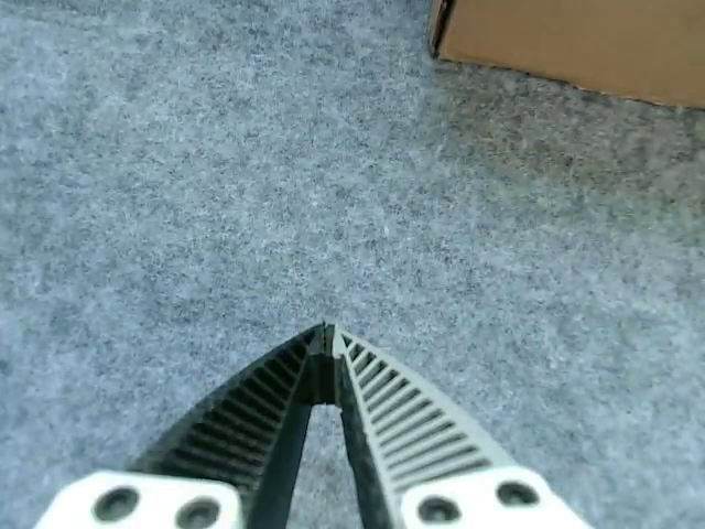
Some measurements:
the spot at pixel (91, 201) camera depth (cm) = 15.0
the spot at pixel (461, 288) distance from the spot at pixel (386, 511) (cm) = 8.6
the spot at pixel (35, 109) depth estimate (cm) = 15.5
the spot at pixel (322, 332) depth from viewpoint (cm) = 12.2
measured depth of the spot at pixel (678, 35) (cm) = 14.0
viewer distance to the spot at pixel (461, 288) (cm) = 15.0
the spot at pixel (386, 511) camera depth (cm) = 7.4
